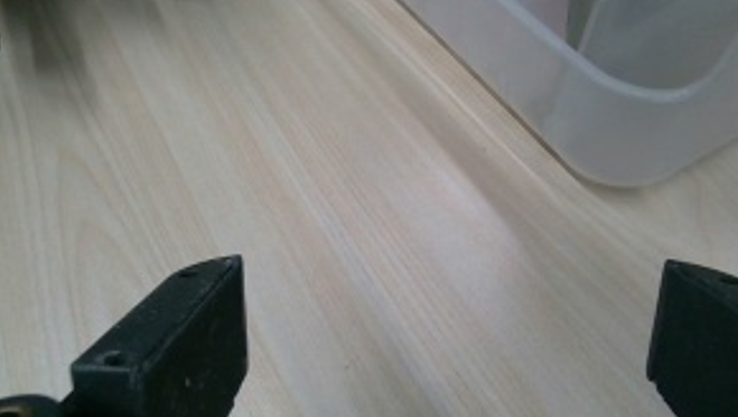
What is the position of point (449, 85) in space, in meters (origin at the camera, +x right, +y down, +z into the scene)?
(0.032, -0.049, 0.222)

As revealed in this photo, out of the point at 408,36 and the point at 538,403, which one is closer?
the point at 538,403

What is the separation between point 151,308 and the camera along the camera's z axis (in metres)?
0.076

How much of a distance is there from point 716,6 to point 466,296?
4.77 inches

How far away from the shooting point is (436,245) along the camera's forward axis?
179mm

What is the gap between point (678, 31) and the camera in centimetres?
17.5

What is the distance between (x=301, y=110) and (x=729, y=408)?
181mm

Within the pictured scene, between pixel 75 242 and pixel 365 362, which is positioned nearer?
pixel 365 362

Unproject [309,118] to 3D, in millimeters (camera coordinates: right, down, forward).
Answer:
(-23, -35, 220)

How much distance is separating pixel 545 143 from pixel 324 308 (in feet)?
0.326

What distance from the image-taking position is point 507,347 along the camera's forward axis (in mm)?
156

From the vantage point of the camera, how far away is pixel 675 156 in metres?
0.167

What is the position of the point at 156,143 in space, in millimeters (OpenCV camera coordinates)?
(-83, -25, 222)

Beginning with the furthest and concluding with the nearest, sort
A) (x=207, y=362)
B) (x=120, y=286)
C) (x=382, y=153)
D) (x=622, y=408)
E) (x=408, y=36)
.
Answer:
(x=408, y=36) > (x=382, y=153) > (x=120, y=286) > (x=622, y=408) > (x=207, y=362)

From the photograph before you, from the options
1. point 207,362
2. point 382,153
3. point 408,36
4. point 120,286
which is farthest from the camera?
point 408,36

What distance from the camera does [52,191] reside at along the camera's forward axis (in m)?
0.213

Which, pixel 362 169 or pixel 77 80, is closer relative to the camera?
pixel 362 169

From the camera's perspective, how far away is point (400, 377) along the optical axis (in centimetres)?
15.5

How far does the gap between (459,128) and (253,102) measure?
8.4cm

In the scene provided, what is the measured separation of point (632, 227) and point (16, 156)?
0.762ft

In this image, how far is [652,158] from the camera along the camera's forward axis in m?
0.160

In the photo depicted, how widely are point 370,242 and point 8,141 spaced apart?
15.9 cm

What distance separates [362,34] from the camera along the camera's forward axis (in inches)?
9.72
